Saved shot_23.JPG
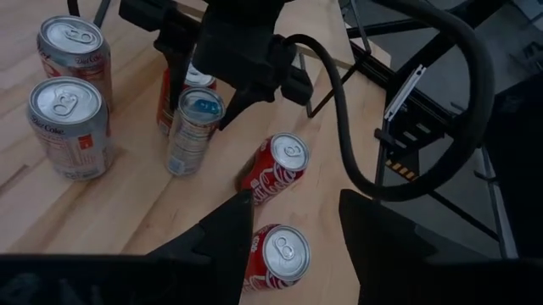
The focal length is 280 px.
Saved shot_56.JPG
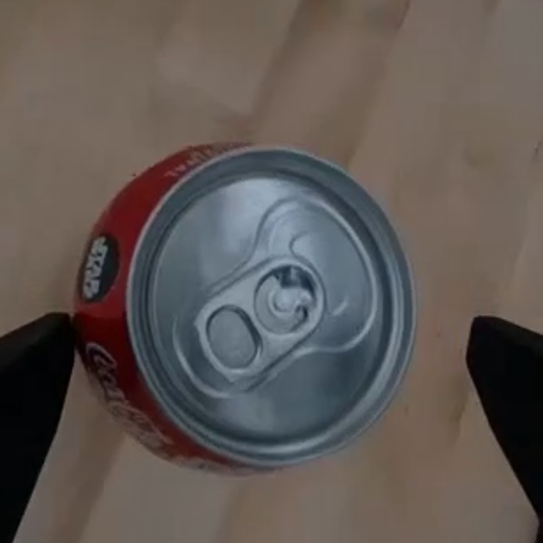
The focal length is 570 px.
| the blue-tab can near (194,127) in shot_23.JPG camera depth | 0.289 metres. |
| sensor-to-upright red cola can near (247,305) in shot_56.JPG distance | 0.098 metres. |
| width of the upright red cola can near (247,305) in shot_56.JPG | 0.063 metres. |
